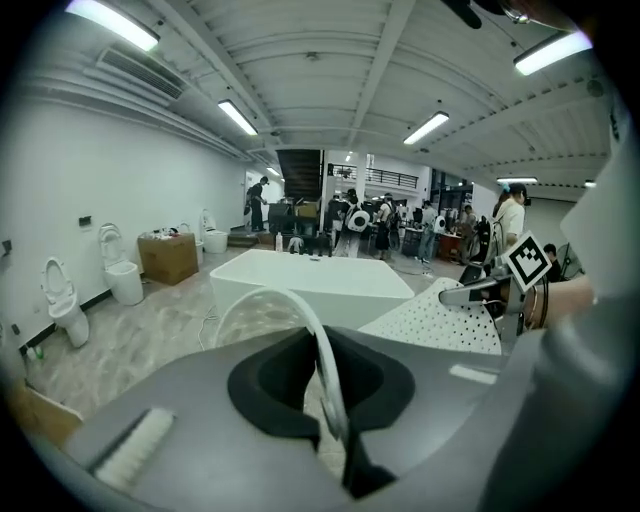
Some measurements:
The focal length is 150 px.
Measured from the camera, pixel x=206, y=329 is 1.15 m away.
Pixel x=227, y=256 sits 3.05 m from the camera.
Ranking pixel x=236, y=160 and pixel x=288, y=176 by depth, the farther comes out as pixel x=288, y=176.
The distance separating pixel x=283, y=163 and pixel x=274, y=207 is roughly 1.65 m.
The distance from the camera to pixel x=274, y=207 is 4.12 m.
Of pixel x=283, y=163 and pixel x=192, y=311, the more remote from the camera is pixel x=283, y=163.
